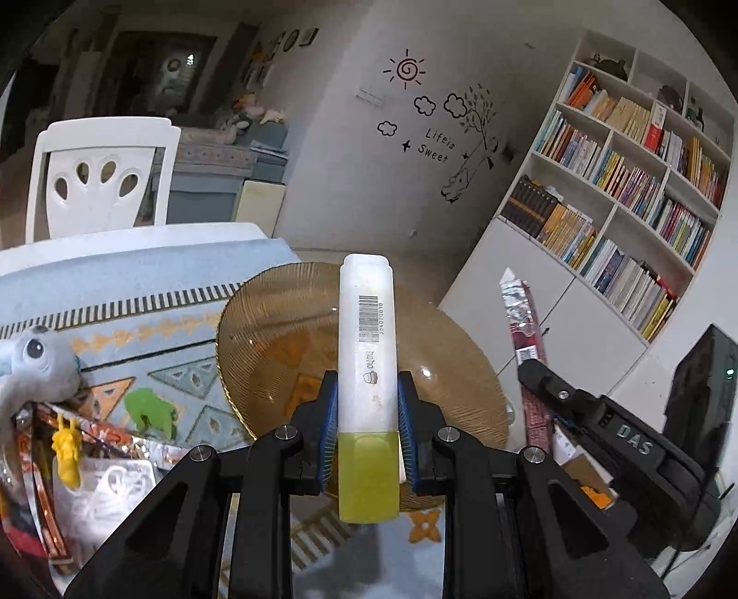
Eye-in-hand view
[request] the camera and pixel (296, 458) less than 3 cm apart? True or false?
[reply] False.
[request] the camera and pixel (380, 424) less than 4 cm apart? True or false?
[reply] False.
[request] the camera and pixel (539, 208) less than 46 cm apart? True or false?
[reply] False.
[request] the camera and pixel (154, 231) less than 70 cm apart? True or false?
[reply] True.
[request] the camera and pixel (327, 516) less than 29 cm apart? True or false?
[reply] True.
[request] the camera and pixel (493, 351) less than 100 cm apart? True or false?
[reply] False.
